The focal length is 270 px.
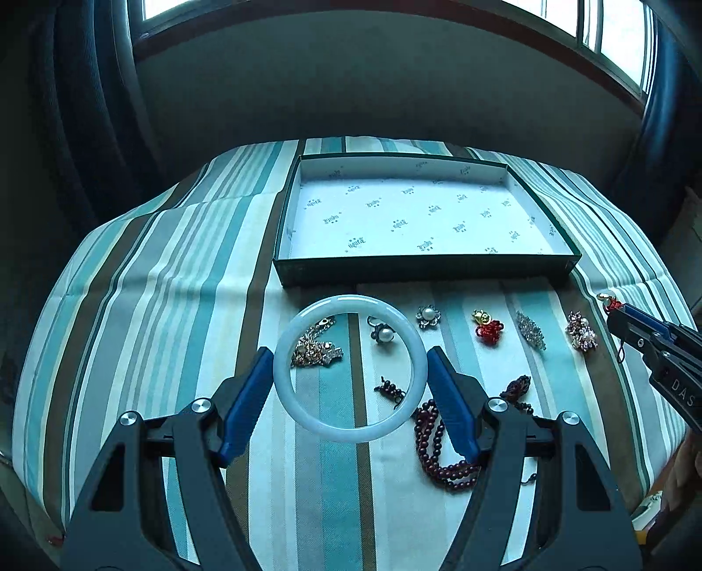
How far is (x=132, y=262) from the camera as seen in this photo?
26.4 centimetres

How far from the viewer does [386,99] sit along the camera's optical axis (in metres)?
0.63

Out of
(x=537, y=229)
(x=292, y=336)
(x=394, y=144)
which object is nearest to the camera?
(x=292, y=336)

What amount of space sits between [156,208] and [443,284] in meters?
0.51

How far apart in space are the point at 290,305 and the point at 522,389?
0.21 m

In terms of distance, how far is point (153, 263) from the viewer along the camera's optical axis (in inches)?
10.36

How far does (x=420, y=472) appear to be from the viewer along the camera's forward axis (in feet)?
0.47

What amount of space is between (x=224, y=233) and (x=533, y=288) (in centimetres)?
35.2

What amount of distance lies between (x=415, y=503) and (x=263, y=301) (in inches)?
7.89

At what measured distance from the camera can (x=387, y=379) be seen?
187 mm

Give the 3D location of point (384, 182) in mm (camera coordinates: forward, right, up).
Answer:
(356, 47, 142)

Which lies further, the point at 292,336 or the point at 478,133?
the point at 478,133

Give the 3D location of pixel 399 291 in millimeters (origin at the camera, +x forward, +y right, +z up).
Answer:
(237, 43, -6)

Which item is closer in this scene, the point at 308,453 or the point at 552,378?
the point at 308,453

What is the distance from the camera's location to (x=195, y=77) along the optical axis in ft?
1.65

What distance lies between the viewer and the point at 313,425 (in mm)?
100

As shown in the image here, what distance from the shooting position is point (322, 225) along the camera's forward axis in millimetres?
295

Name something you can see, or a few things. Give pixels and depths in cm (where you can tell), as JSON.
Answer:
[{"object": "black tassel knot", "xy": [516, 388], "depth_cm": 16.6}, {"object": "narrow silver crystal brooch", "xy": [531, 330], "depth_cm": 19.9}, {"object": "pearl flower ring", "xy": [383, 334]}, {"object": "pale white jade-like bangle", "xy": [350, 368]}, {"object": "rose-gold pearl cluster brooch", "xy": [582, 330]}]
